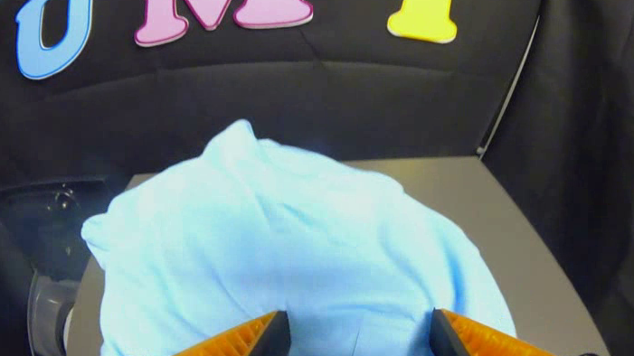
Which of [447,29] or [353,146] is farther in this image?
[353,146]

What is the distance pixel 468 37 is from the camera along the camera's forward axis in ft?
1.768

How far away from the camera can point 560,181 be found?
0.567 metres

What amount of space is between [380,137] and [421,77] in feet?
0.656

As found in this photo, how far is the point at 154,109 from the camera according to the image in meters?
0.571

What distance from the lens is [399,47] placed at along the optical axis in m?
0.556

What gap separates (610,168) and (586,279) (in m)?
0.347

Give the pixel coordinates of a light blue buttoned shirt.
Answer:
(284, 254)

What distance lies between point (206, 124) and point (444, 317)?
2.054ft

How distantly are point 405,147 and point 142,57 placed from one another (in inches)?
26.98

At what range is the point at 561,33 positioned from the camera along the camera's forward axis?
45.1cm

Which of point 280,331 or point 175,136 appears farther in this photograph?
point 175,136

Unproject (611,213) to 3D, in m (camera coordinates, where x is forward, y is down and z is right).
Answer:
(0.424, 0.084, 0.671)

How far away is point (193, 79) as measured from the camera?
552mm

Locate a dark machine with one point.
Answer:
(49, 218)

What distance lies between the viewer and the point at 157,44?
0.484 m

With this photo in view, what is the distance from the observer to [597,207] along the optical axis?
1.523 feet

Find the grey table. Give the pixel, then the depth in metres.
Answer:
(528,254), 0.203 metres

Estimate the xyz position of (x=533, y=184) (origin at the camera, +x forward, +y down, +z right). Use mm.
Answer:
(655, 14, 585)
